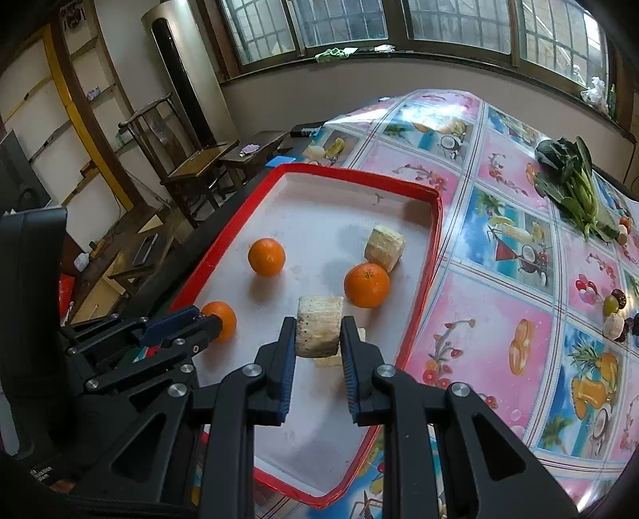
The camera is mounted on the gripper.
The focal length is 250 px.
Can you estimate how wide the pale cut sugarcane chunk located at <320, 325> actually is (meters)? The pale cut sugarcane chunk located at <320, 325> is approximately 0.018 m in width.
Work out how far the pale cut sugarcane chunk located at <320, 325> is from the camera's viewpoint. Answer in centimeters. The pale cut sugarcane chunk located at <320, 325> is at a depth of 10.2 cm.
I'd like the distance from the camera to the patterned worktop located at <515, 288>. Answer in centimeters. Relative to the camera, the patterned worktop located at <515, 288> sits at a depth of 17.1 cm.
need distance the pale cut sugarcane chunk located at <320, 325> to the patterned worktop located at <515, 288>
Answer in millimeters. The 3D distance between the pale cut sugarcane chunk located at <320, 325> and the patterned worktop located at <515, 288> comes to 195 mm.
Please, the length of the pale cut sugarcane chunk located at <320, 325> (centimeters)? The span of the pale cut sugarcane chunk located at <320, 325> along its longest direction is 2.8 cm.
